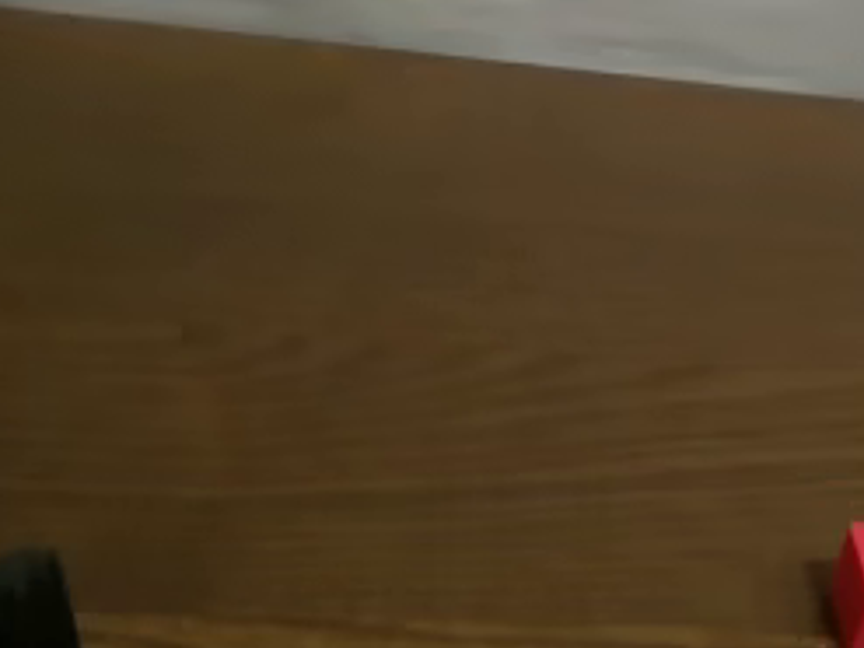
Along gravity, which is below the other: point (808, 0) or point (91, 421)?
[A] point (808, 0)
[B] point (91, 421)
B

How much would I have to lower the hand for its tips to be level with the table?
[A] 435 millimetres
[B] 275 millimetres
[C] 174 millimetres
C

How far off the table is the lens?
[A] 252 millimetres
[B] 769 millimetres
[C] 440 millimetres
A

